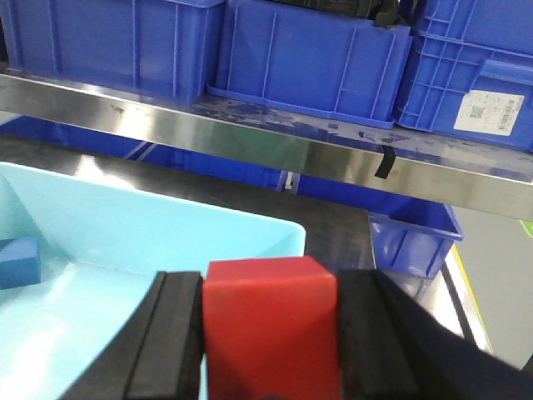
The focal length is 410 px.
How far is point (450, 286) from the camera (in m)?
1.17
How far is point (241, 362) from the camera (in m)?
0.10
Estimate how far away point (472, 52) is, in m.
0.69
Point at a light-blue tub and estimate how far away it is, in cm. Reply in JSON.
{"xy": [106, 237], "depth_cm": 43.6}
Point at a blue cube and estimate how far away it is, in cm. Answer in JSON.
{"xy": [19, 253], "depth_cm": 40.0}
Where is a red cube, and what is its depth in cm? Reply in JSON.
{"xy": [271, 307], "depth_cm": 9.7}
